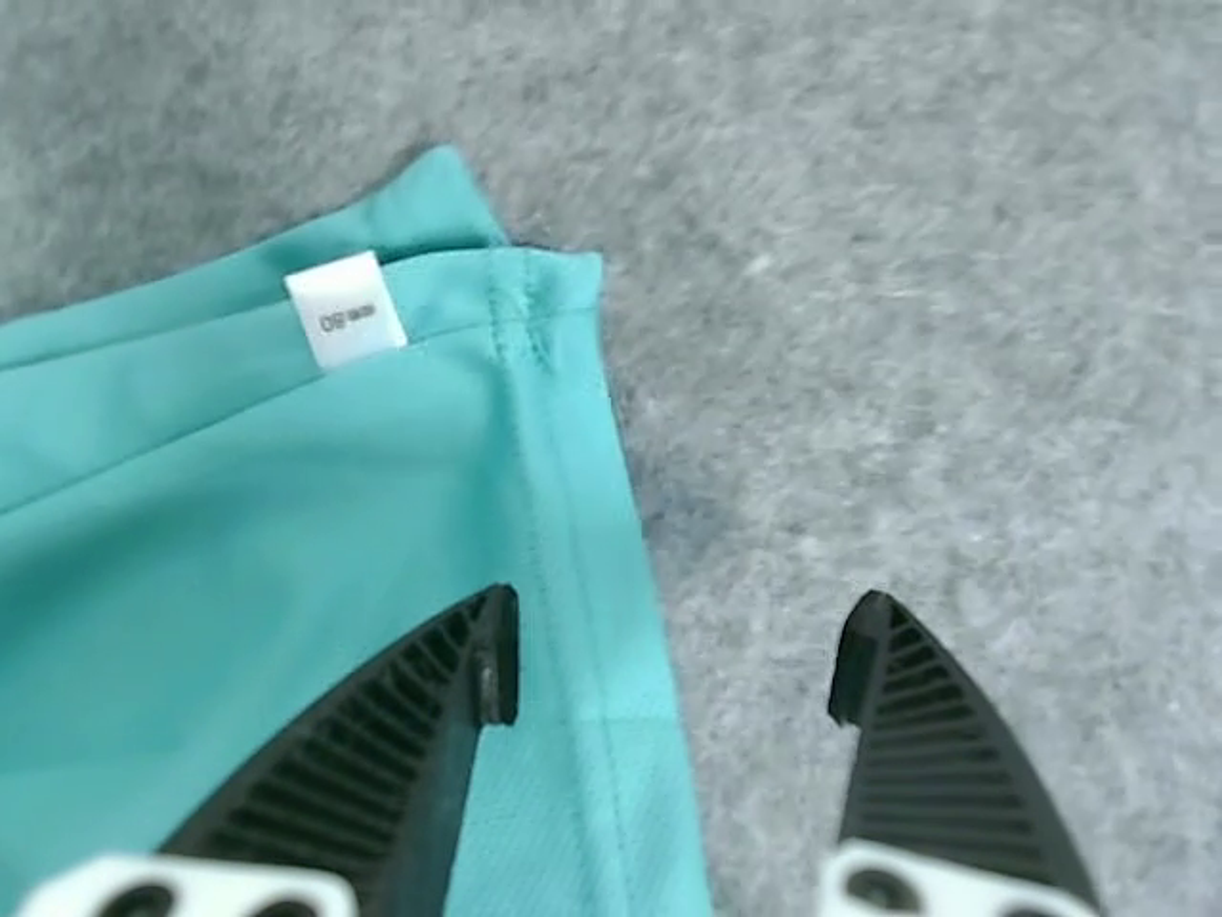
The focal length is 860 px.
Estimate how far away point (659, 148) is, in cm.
16.8
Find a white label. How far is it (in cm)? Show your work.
Position in the image: (340, 297)
Opposite edges: (328, 264), (364, 357)
Apparent size = √((364 - 328)² + (357 - 264)²) = 100 px
True size ≈ 1.9 cm
Distance = focal length · true size / apparent size = 860 · 1.9 / 100 = 16.3 cm
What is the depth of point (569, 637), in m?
0.153
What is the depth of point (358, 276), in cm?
16.0
